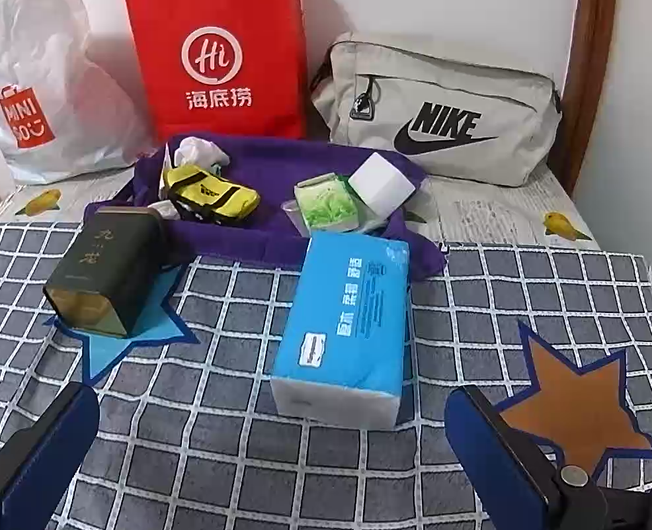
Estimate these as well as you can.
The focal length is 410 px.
the surface at <421, 372> to the surface at <151, 220> dist (centimetres):
28.6
the surface at <151, 220> depth value (centimetres):
37.1
distant one of the surface at <85, 361>, the surface at <326, 405>:
surface at <85, 361>
sensor-to-surface at <421, 372> distance (centimetres):
31.9
depth of the surface at <455, 407> (centimetres):
10.6
spatial distance the surface at <326, 405> to the surface at <367, 399> (centimetres):
3.1
distance the surface at <132, 274> to the surface at <85, 361> (centimetres):
9.3
the surface at <367, 399> camera range (centimetres):
25.7
